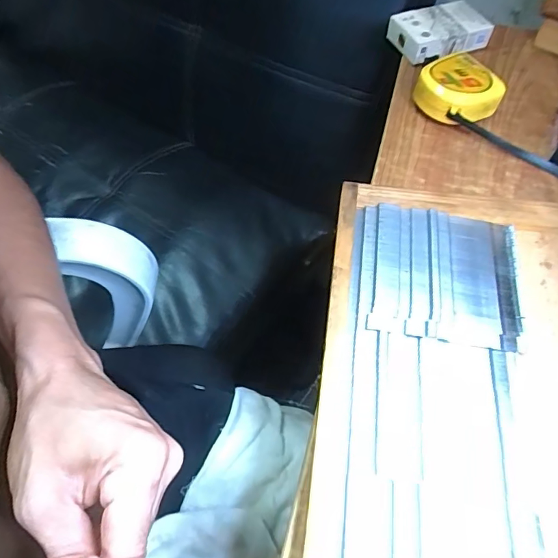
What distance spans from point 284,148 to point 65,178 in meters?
0.43

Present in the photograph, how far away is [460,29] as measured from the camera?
1.453 ft

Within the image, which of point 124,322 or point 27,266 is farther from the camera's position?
point 124,322

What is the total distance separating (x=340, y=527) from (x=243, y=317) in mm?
493

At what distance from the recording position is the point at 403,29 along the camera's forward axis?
0.45m

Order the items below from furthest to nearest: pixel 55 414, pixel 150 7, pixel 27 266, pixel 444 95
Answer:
pixel 150 7 → pixel 444 95 → pixel 27 266 → pixel 55 414

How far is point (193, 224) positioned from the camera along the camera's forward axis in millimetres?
788

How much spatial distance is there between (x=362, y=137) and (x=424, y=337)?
580mm

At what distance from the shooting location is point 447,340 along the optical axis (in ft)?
0.93

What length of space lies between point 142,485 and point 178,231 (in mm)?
602

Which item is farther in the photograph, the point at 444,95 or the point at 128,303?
the point at 128,303

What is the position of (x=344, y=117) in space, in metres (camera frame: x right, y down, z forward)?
(0.112, -0.277, 0.754)

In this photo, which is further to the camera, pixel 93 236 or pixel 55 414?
pixel 93 236

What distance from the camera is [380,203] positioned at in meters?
0.33

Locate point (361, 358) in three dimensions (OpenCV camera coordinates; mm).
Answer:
(52, 50, 277)

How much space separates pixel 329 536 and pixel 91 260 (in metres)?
0.35

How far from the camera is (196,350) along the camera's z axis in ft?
2.04

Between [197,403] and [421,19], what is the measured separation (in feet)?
1.49

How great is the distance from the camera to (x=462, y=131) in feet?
1.31

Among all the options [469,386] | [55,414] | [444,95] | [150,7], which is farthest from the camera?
[150,7]

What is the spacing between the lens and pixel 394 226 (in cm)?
32.9

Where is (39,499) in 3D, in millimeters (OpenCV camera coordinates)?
(-115, 106, 212)

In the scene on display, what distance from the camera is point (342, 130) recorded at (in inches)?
31.10
